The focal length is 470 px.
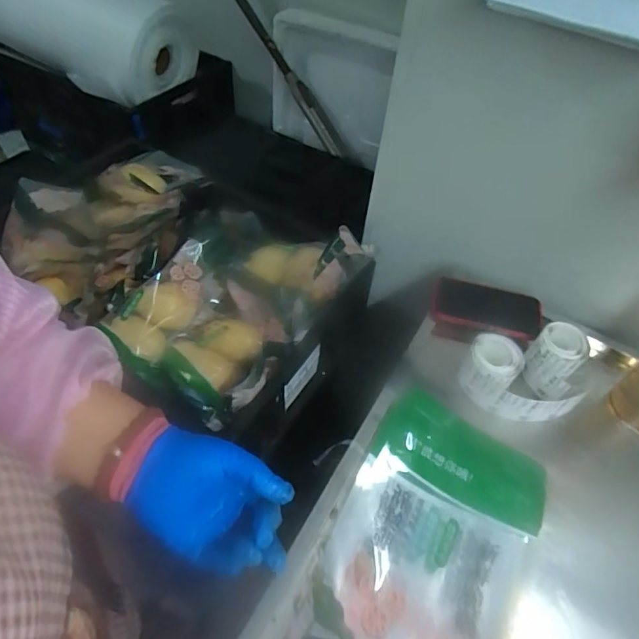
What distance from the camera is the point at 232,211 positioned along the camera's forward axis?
88.4cm

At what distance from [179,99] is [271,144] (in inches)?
10.62

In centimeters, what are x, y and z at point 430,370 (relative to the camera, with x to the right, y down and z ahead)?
(18.2, 8.1, 77.3)

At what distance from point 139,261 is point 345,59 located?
70.6 centimetres

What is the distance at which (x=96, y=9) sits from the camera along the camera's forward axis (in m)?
1.06

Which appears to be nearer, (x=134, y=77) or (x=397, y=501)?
(x=397, y=501)

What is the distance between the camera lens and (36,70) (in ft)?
3.69

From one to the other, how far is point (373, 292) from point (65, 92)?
2.926 ft

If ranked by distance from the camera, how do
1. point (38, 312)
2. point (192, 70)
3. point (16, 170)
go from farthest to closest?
point (16, 170) > point (192, 70) > point (38, 312)

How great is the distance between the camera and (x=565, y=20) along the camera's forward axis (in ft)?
1.51

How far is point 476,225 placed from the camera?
813 mm

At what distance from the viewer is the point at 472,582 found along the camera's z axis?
1.736 feet

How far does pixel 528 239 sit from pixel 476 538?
46.0cm

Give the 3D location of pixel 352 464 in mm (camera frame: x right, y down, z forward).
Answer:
(41, 174, 586)

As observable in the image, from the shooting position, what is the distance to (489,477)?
0.59m

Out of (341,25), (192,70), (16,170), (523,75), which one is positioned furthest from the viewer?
(16,170)

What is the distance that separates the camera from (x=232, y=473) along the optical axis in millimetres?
389

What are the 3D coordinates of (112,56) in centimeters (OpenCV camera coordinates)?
(-50.0, -63.7, 110.3)

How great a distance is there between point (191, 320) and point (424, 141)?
0.49 metres

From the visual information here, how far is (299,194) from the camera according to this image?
1214 mm

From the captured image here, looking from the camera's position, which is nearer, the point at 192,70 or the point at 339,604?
the point at 339,604

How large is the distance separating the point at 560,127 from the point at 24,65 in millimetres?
1220

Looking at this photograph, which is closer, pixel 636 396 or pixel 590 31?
pixel 590 31
